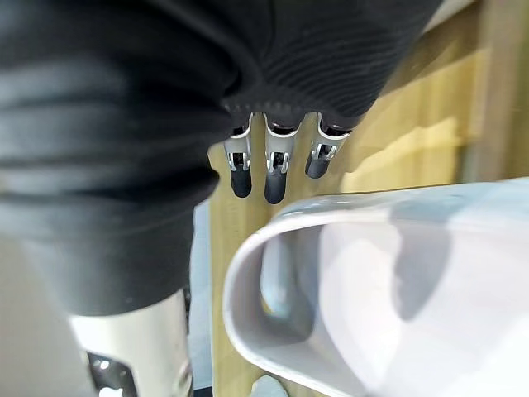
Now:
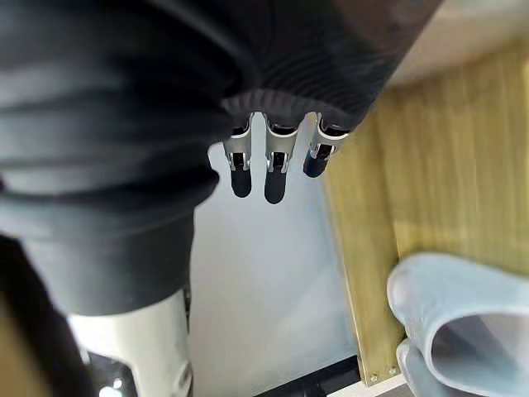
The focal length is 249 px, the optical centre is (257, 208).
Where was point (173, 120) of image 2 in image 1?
on the gripper
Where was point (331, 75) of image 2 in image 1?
on the gripper
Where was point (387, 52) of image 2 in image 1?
on the gripper
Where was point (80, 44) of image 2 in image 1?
on the gripper
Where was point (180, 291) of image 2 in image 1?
on the gripper
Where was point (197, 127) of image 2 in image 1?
on the gripper
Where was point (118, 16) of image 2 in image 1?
on the gripper
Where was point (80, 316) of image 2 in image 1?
on the gripper
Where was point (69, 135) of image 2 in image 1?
on the gripper
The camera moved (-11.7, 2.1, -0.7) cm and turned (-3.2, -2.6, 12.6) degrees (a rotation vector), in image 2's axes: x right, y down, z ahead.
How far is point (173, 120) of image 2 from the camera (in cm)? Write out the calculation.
Same point in image 1: it moves with the camera, so can't triangulate
Depth by eye ~ 4.6 cm
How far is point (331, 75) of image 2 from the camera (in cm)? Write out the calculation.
Same point in image 1: it moves with the camera, so can't triangulate
Depth by eye ~ 6.4 cm
